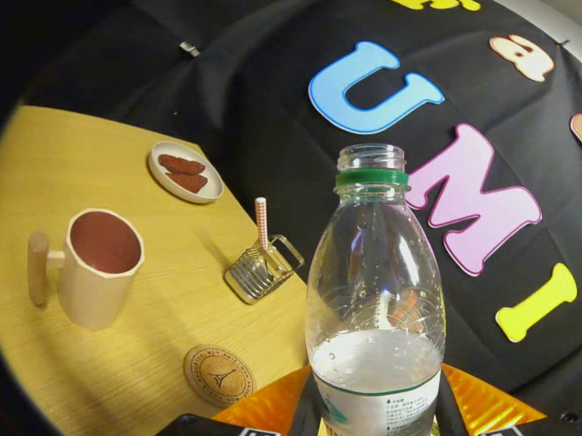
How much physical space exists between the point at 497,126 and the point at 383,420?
2.505 feet

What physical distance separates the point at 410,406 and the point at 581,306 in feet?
2.858

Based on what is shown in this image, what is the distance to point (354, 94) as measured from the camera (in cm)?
66.0

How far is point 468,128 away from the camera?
1.821 ft

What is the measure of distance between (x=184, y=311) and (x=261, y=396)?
0.925 ft

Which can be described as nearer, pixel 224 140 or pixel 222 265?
pixel 222 265

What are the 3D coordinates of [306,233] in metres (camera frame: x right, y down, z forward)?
(0.038, 0.043, 0.692)

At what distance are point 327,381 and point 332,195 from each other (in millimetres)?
600

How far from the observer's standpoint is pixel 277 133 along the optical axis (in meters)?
0.735

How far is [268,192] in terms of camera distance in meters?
0.737

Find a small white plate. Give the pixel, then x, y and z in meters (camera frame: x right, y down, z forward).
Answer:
(185, 171), at (-0.274, -0.137, 0.657)

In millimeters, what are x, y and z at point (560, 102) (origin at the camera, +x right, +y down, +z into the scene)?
(740, -466, 460)

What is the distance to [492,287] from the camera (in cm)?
53.0

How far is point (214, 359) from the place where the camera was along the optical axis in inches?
11.44

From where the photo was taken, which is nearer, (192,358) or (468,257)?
(192,358)

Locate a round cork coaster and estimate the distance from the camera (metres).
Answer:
[219,375], 0.268 metres

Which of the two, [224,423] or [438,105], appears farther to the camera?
[438,105]

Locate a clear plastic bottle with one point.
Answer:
[374,310]

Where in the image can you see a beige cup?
(97, 268)

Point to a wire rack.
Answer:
[260,270]

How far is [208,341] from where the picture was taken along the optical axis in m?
0.318

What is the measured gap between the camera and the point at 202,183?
668mm

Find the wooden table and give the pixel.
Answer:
[113,369]
